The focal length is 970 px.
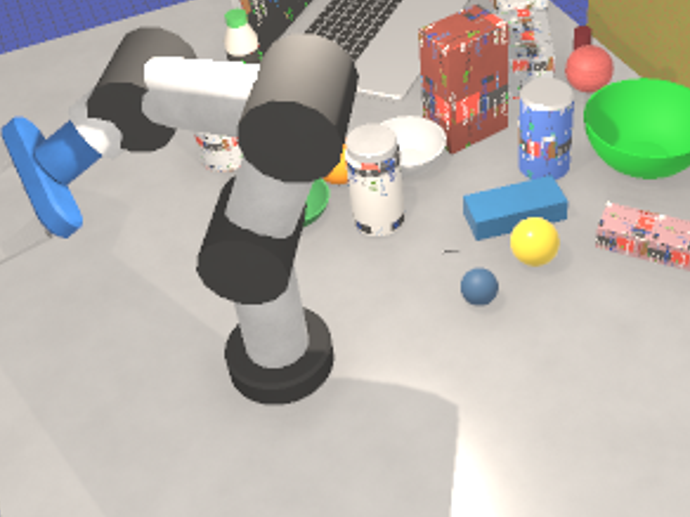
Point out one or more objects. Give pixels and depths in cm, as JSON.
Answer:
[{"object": "box", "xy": [528, 48], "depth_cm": 132.0}, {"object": "ball", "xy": [535, 241], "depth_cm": 109.0}]

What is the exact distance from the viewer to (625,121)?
4.153 feet

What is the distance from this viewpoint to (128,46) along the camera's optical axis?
3.106 ft

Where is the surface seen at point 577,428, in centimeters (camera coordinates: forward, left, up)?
(97.5, -23.2, -16.8)

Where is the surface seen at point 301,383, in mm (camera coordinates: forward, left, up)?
(1013, 44, -127)

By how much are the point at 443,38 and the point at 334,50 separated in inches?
16.23

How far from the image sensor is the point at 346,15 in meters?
1.528

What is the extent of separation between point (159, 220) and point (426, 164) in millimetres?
348

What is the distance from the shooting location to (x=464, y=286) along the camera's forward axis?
1.078m

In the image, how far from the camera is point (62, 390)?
3.532 ft

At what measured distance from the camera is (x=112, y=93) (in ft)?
2.997

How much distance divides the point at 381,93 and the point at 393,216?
280 mm

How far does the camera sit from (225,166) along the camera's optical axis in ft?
4.242

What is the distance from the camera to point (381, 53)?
144.6 centimetres
